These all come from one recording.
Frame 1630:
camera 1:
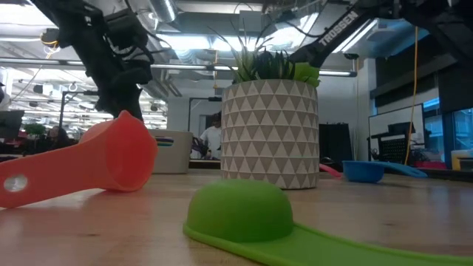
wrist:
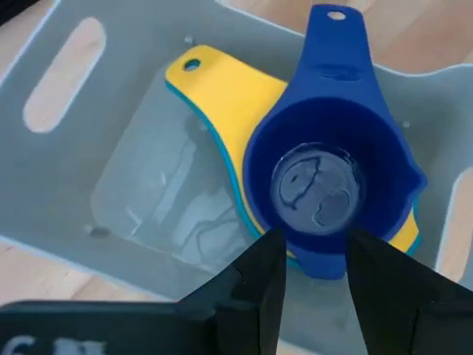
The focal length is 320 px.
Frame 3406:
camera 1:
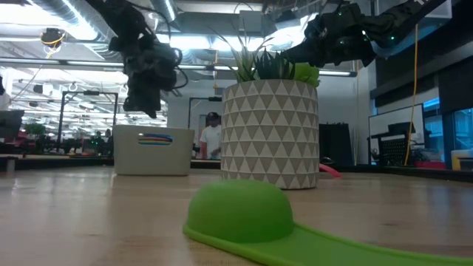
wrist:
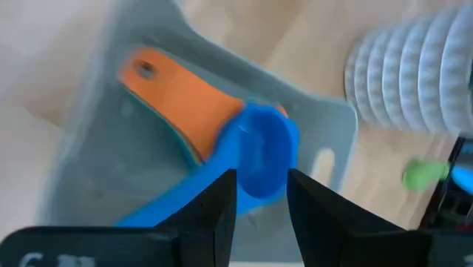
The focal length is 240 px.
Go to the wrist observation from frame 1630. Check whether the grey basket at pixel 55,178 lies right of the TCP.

No

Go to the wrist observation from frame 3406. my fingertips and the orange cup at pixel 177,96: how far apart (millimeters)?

74 mm in a straight line.

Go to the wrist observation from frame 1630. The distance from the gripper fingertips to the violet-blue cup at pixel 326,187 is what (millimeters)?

Estimated at 65 mm.

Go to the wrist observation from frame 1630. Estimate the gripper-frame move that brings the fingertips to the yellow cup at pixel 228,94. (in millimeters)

Looks like 38 mm to the left, 42 mm up and 63 mm forward.

